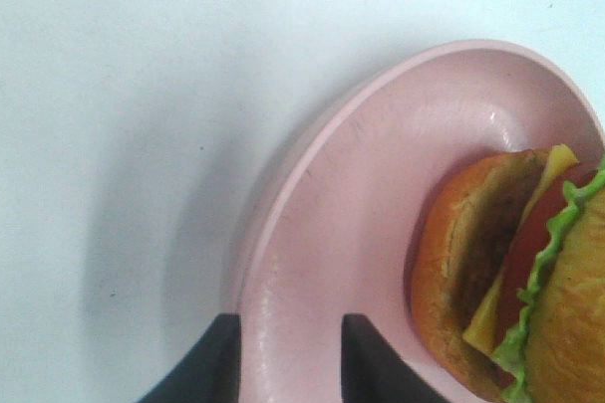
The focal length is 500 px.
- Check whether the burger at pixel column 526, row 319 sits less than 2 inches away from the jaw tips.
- Nope.
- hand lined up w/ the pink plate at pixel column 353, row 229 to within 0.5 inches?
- Nope.
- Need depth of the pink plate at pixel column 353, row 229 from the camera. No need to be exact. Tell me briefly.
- 7 inches or so.
